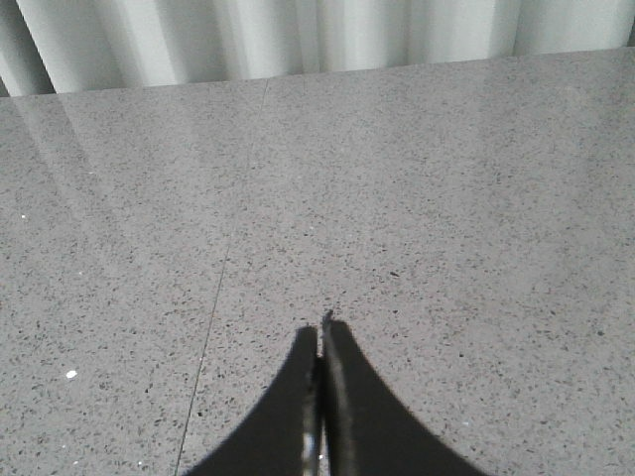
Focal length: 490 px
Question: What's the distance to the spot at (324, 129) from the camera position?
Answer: The spot at (324, 129) sits about 51.1 centimeters away.

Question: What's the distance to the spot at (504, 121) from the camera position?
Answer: The spot at (504, 121) sits about 49.2 centimeters away.

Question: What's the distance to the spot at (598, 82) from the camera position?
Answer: The spot at (598, 82) sits about 53.6 centimeters away.

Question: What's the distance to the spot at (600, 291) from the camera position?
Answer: The spot at (600, 291) sits about 31.6 centimeters away.

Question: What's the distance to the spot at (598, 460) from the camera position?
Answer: The spot at (598, 460) sits about 23.7 centimeters away.

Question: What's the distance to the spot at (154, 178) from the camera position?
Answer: The spot at (154, 178) sits about 46.6 centimeters away.

